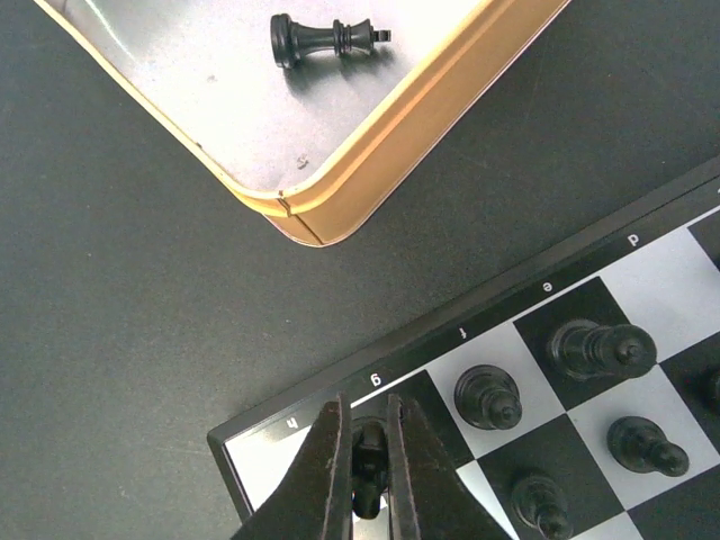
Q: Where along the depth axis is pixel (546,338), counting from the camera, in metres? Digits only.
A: 0.139
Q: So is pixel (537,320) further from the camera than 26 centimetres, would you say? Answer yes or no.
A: No.
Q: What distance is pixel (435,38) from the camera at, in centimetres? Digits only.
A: 17.8
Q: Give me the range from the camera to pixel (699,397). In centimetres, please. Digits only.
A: 13.0
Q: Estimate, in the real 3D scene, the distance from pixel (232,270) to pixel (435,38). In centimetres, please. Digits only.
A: 12.5
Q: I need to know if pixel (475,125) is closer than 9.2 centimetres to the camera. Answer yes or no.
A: No.
